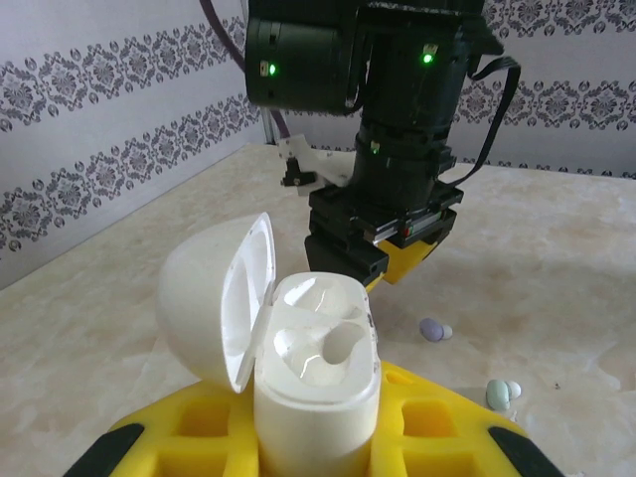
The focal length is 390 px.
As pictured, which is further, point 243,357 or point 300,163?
point 300,163

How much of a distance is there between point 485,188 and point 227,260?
0.556 m

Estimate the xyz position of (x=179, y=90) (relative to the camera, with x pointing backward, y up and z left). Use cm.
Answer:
(-65.9, 25.5, 22.4)

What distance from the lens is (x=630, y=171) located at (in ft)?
1.948

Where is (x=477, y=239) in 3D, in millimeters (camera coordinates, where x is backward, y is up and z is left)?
(-451, 2, -192)

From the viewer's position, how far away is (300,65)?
21.2cm

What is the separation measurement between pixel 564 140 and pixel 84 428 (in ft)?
2.393

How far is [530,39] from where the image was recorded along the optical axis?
22.51 inches

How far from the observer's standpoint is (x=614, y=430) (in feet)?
0.839

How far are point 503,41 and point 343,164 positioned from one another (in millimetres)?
456

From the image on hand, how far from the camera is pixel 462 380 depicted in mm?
302

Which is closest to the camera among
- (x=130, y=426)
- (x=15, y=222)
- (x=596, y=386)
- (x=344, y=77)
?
(x=130, y=426)

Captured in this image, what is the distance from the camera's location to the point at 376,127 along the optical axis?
23.7cm

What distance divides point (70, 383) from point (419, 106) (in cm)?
36.4

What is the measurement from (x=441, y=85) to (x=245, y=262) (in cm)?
18.5

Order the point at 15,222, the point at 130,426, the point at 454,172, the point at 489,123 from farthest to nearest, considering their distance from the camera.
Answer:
the point at 489,123
the point at 454,172
the point at 15,222
the point at 130,426

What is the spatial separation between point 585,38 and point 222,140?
0.608 metres

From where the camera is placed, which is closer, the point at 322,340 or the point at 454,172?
the point at 322,340

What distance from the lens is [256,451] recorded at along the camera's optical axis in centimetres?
5.7

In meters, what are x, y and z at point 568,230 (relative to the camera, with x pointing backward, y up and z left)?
(-0.446, 0.013, -0.297)

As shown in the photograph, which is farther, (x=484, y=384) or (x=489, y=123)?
(x=489, y=123)

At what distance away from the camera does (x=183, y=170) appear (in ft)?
2.286

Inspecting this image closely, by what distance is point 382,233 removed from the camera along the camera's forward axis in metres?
0.245
